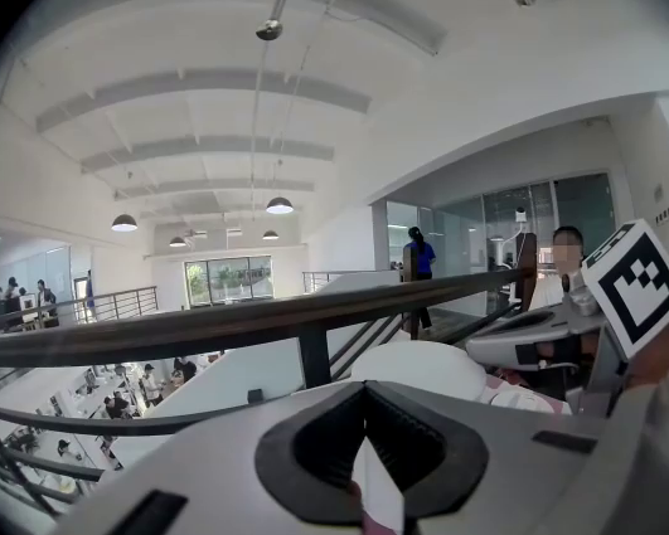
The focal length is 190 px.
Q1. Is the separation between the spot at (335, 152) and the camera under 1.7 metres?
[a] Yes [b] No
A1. b

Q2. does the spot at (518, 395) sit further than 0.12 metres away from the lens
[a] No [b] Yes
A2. b

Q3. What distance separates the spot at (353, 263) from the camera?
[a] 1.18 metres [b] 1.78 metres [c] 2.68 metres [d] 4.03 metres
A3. d

